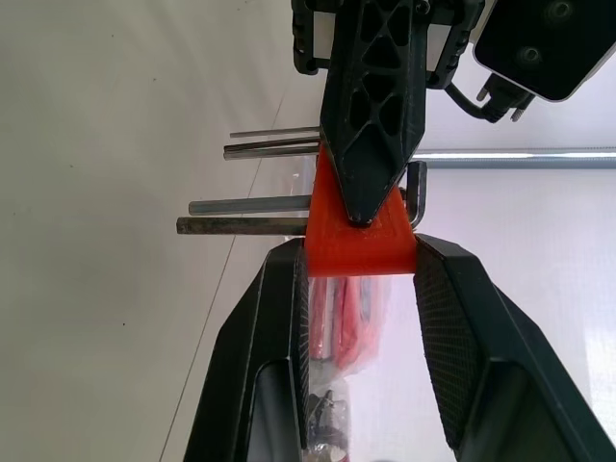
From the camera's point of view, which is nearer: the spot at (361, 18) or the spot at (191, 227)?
the spot at (361, 18)

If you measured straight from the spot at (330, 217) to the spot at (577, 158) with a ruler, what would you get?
91.5 cm

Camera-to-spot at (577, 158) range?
79.7 cm

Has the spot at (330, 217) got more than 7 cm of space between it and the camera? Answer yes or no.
yes

